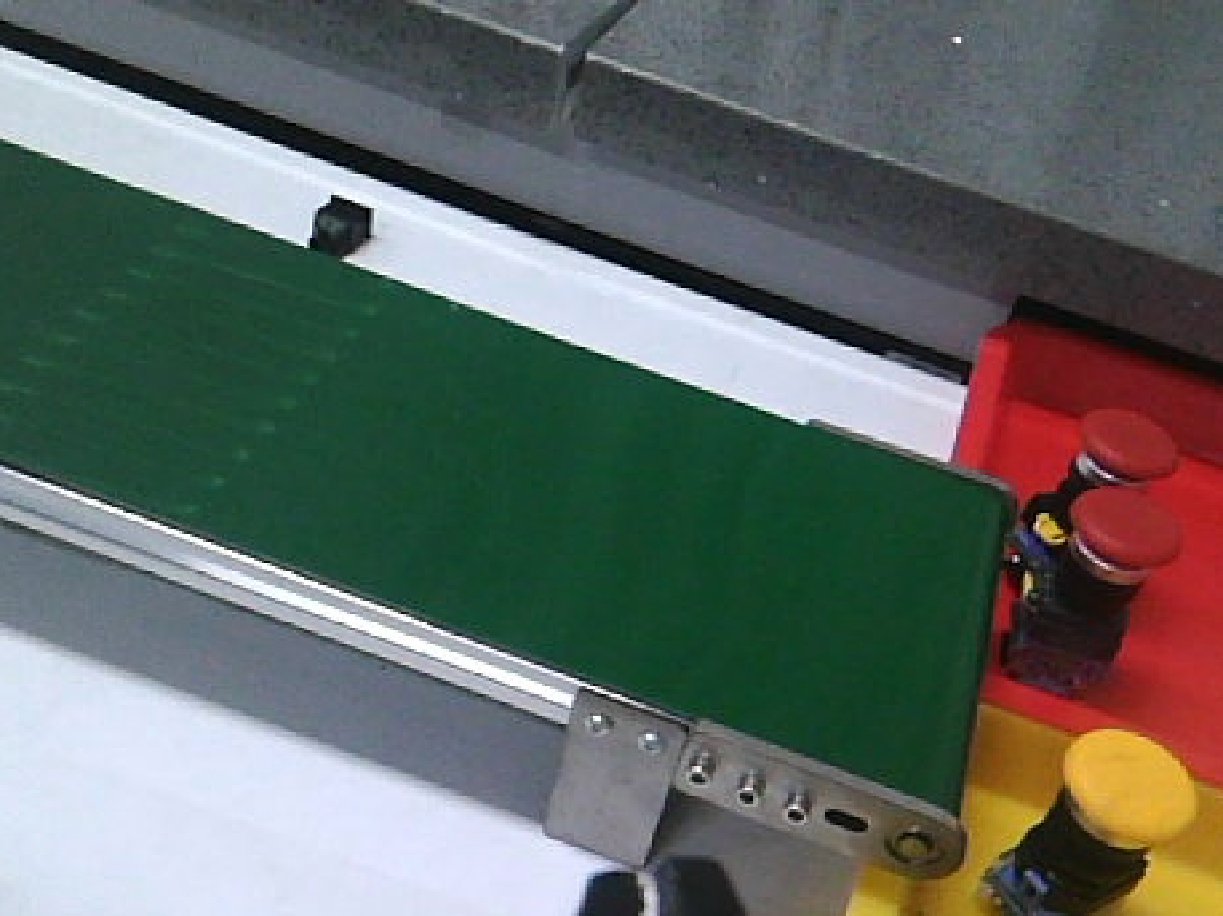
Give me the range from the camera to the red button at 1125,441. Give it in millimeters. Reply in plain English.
The camera sees the red button at 1125,441 at a depth of 479 millimeters.
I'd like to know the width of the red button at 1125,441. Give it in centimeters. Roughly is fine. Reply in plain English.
A gripper closing on the red button at 1125,441 needs an opening of about 3 centimeters.
